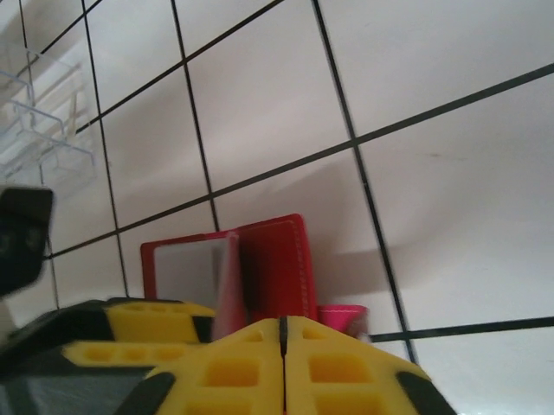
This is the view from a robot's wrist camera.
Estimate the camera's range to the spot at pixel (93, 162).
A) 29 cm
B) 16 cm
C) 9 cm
A
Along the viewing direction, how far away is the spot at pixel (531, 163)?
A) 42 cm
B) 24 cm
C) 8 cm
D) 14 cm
D
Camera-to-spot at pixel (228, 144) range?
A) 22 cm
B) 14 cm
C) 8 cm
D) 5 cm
A
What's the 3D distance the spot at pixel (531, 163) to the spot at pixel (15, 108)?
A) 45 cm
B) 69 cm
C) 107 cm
A
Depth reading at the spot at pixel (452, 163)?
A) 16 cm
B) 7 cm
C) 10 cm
A
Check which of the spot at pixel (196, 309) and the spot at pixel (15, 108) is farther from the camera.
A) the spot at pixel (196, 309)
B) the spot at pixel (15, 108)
B
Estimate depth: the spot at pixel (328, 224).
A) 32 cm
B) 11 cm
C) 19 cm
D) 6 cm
C
